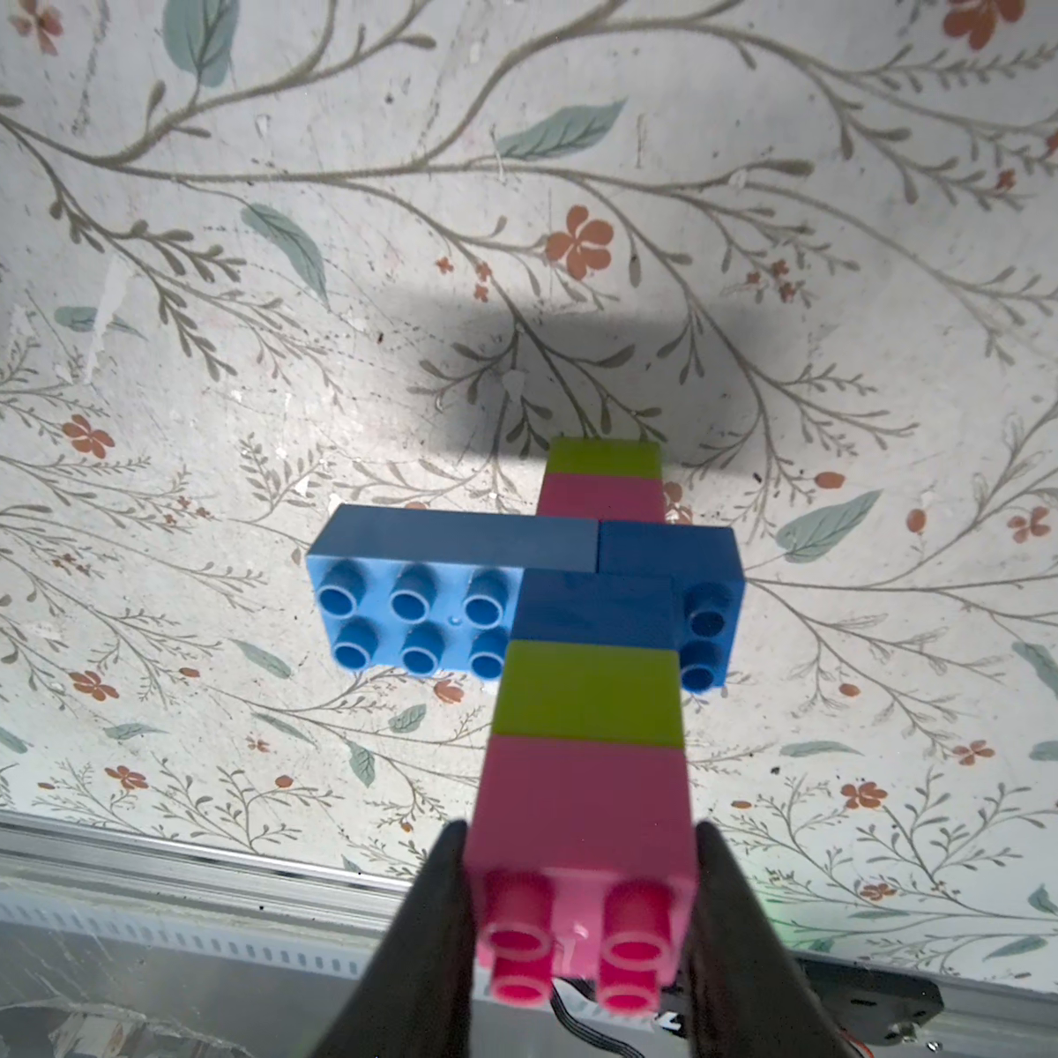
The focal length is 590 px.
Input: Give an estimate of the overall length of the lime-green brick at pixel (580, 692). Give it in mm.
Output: That's around 31 mm.
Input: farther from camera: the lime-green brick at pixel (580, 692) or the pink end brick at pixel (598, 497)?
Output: The pink end brick sits farther back.
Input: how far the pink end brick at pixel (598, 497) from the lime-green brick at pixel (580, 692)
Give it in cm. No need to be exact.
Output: ~6 cm
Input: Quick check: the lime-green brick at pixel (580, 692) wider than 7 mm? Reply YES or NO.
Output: YES.
